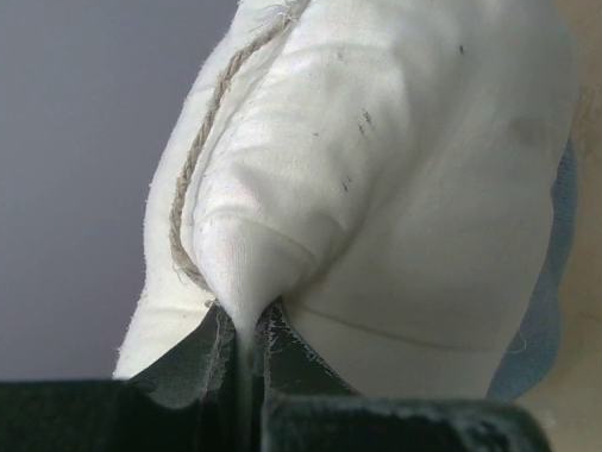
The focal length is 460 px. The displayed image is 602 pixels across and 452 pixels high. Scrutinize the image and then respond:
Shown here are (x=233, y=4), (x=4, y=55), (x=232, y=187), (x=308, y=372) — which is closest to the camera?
(x=308, y=372)

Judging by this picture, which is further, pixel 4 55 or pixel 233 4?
pixel 233 4

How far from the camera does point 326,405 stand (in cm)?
3.3

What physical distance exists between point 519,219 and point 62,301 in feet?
1.95

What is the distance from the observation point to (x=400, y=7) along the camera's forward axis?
158mm

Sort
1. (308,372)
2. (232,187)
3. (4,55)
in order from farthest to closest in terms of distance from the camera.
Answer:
(4,55), (232,187), (308,372)

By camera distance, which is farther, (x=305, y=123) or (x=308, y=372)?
(x=305, y=123)

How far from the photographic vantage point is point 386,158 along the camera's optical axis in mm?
159

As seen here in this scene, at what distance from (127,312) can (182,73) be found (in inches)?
13.90

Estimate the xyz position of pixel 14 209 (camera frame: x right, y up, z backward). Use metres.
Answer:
(-0.338, 0.019, -0.526)

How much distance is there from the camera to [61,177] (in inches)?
21.64

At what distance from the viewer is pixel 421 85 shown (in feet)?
0.53

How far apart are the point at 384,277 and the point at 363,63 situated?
74 mm

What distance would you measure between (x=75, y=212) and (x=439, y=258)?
528 mm

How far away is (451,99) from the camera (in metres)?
0.17

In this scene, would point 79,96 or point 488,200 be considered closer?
point 488,200

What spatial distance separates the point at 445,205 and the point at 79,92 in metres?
0.50

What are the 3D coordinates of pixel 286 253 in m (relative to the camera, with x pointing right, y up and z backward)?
(-0.005, -0.008, -0.137)

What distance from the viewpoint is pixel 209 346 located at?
9.3 cm

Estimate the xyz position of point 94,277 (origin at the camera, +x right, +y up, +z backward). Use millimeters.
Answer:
(-285, -71, -624)

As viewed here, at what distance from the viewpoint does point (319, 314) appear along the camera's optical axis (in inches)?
6.04

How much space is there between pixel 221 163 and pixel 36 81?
1.485 feet

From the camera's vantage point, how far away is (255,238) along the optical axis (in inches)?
5.25
